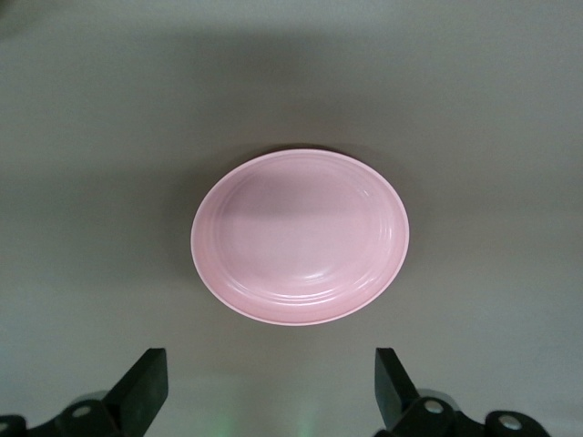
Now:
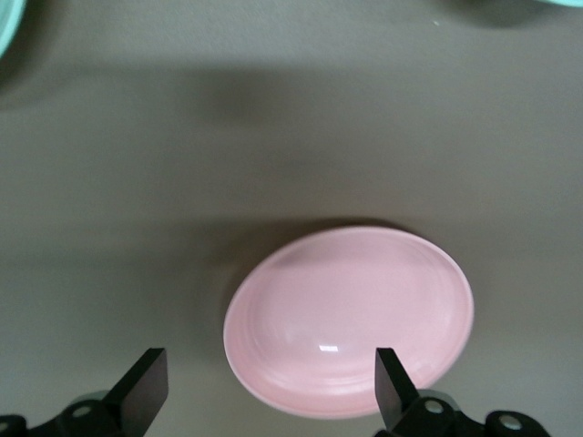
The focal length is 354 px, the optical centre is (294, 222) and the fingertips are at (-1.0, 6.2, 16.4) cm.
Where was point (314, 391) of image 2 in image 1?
[281, 304]
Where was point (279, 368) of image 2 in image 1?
[247, 284]
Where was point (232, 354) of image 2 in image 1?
[203, 269]
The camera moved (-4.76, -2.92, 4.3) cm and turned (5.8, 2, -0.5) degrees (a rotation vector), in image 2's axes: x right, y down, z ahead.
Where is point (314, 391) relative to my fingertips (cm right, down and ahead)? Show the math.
Match in image 1: (281, 304)
Lens distortion: small
Corrected for the turn = (281, 304) rotated by (-5.8, -2, 0.5) degrees = (267, 343)
Shift in y = 343 − 391 = -48 px
Pixels from centre = 343 − 222 = 121 px
Depth = (focal length × move down − pixels from centre × move ahead) ÷ shift = (354 × (-2.92) − 121 × 4.3) ÷ (-48) = (-1033.68 − 520.3) ÷ (-48) = -1553.98 ÷ (-48) = 32.4 cm
Right of the camera ≈ 1.9 cm
Down from the camera ≈ 15.6 cm
Offset = (right, down, depth) − fingertips = (1.9, 15.6, 32.4) − (-1.0, 6.2, 16.4) = (2.9, 9.4, 16.0) cm
Would the fingertips close on that exact spot? no
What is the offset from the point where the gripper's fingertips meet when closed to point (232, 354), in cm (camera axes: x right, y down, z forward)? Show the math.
Match in image 1: (203, 269)
Lens distortion: small
Corrected for the turn = (203, 269) rotated by (-5.8, -2, 0.5) degrees = (187, 306)
Shift in y = 306 − 354 = -48 px
Pixels from centre = 306 − 222 = 84 px
Depth = (focal length × move down − pixels from centre × move ahead) ÷ shift = (354 × (-2.92) − 84 × 4.3) ÷ (-48) = (-1033.68 − 361.2) ÷ (-48) = -1394.88 ÷ (-48) = 29.1 cm
Right of the camera = (x − centre x) × depth ÷ focal length = (232 − 294) × 29.1 ÷ 354 = -5.1 cm
Down from the camera = (y − centre y) × depth ÷ focal length = (354 − 222) × 29.1 ÷ 354 = 10.9 cm
Offset = (right, down, depth) − fingertips = (-5.1, 10.9, 29.1) − (-1.0, 6.2, 16.4) = (-4.1, 4.7, 12.7) cm
Would the fingertips close on that exact spot? no
